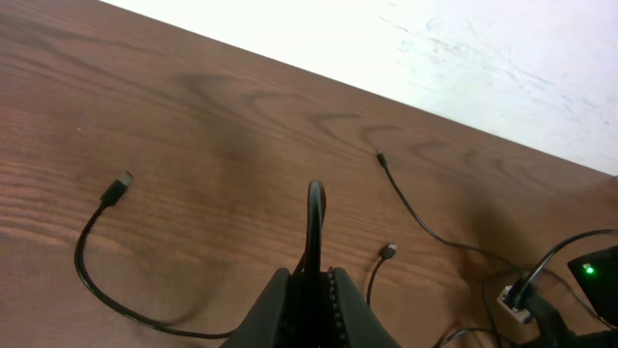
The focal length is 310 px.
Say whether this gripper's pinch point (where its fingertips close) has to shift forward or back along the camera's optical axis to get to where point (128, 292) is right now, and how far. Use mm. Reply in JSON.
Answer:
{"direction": "forward", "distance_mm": 225}

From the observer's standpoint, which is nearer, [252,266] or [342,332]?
[342,332]

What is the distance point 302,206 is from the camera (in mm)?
440

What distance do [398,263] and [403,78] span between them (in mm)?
324

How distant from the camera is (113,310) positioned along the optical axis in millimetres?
309

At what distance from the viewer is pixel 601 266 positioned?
12.80 inches

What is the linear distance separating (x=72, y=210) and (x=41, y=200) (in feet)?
0.10

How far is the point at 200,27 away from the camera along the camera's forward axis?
488 mm

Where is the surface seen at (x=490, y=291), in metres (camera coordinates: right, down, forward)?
(0.291, 0.191, 0.508)

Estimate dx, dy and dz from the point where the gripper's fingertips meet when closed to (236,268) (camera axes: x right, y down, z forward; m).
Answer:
(-0.088, 0.077, 0.276)

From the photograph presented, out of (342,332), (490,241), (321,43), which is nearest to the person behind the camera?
(342,332)

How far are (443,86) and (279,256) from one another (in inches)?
17.02

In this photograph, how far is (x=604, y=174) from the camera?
0.83 meters

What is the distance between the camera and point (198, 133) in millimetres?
425

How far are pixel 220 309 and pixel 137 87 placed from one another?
0.31 metres

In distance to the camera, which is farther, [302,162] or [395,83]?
[395,83]

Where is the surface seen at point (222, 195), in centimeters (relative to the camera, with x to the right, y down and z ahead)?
(-11.4, 2.7, 40.2)

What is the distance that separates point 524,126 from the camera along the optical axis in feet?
2.21

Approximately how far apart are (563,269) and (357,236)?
18.00 inches

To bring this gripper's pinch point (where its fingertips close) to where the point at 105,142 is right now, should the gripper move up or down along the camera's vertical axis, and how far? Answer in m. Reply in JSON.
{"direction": "up", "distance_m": 0.072}

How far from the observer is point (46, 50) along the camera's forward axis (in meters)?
0.39

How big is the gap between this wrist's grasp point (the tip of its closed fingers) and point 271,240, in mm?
315

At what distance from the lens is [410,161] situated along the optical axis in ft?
1.85

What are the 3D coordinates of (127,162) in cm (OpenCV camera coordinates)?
(-22.0, -1.4, 37.4)

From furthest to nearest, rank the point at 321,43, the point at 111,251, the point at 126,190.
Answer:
the point at 321,43, the point at 126,190, the point at 111,251

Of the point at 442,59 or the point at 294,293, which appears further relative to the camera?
the point at 442,59

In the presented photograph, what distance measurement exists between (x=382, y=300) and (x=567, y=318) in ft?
1.26
